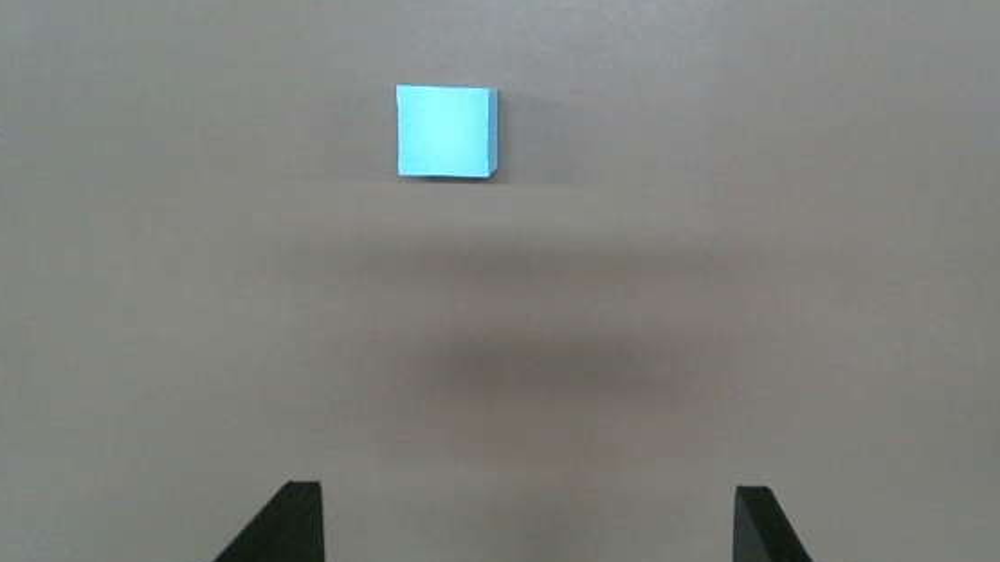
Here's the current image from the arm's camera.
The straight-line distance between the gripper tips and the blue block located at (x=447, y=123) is 35.7 cm.
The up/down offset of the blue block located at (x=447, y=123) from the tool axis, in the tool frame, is 11.1 cm up.
